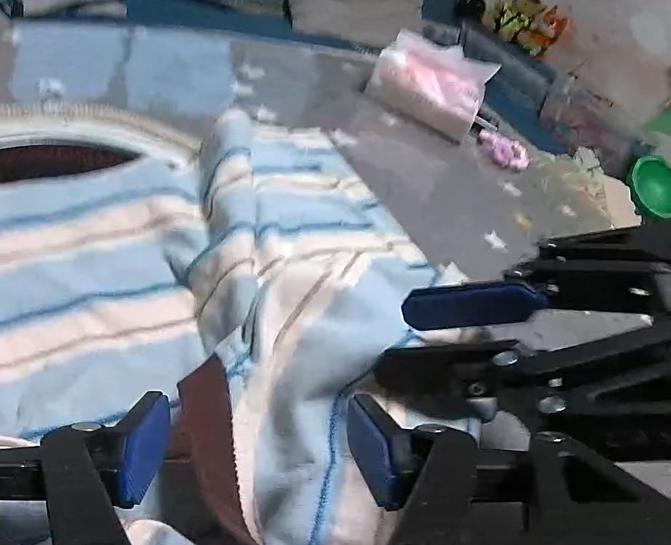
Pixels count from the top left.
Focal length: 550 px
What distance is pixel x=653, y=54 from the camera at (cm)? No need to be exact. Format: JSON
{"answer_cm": 173}
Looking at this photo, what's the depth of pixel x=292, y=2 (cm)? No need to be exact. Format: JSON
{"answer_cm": 179}
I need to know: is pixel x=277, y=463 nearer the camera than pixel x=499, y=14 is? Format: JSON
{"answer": true}
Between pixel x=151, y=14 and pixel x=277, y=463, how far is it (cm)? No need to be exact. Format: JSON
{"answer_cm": 153}
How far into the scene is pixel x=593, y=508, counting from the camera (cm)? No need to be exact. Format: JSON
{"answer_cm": 7}
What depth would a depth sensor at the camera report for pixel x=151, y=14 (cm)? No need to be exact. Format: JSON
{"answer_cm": 137}
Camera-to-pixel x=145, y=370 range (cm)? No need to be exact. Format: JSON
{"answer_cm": 22}
